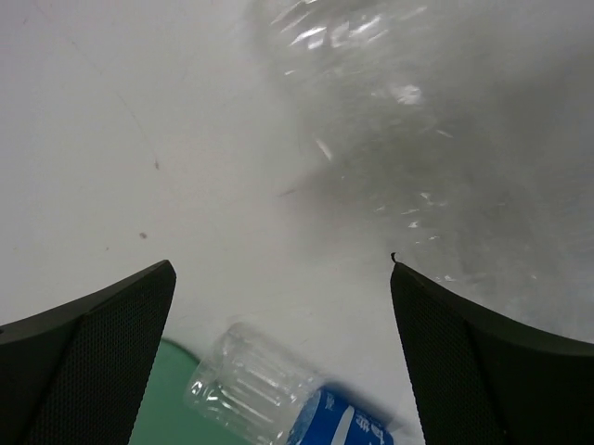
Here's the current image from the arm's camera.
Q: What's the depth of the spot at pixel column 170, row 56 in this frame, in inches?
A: 7.6 in from the camera.
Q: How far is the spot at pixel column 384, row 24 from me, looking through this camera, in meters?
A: Its depth is about 0.147 m.
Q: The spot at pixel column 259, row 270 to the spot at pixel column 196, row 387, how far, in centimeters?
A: Just about 11.2 cm.
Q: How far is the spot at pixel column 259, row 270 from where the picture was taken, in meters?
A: About 0.260 m.
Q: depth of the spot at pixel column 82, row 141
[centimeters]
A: Around 25.6 cm.
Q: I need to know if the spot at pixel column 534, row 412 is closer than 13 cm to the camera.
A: Yes
